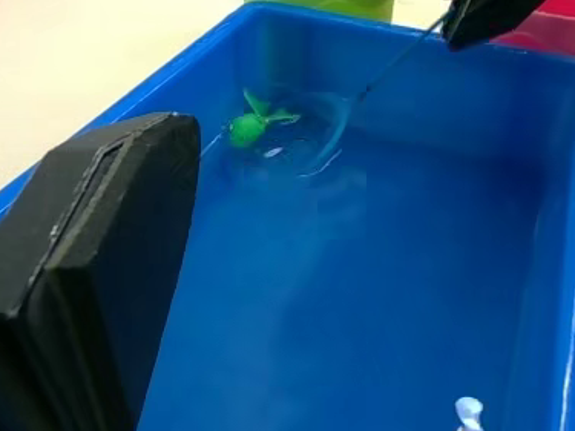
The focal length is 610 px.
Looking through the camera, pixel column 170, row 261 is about 85 mm away.
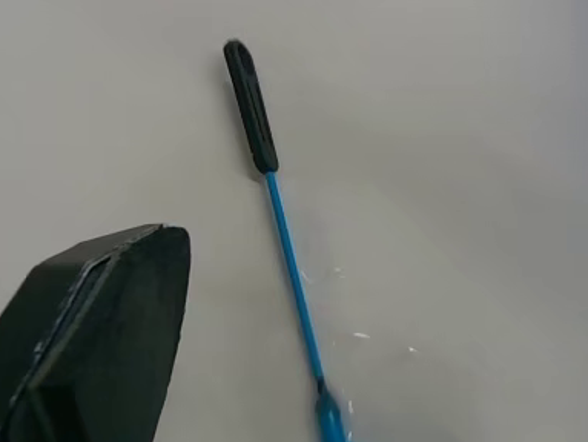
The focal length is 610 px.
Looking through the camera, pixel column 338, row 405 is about 135 mm away.
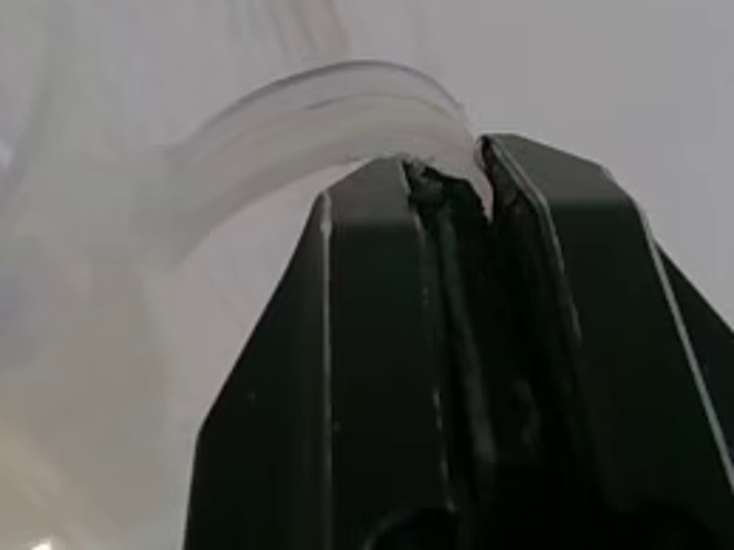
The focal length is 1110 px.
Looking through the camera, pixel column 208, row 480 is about 64 mm away.
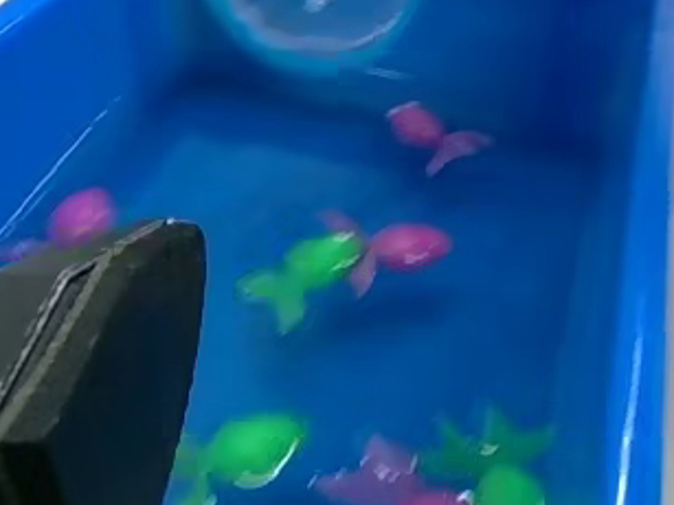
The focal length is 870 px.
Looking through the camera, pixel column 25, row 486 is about 61 mm away.
